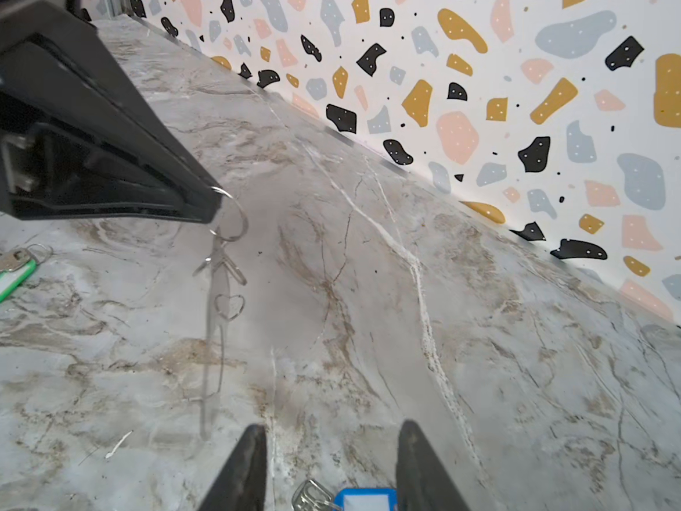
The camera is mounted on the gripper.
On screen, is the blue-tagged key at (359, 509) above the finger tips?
no

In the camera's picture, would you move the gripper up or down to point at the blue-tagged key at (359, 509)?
down

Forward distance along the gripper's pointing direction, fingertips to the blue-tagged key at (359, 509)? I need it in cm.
8.4 cm

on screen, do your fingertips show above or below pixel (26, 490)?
above

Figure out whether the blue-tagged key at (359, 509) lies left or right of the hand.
right

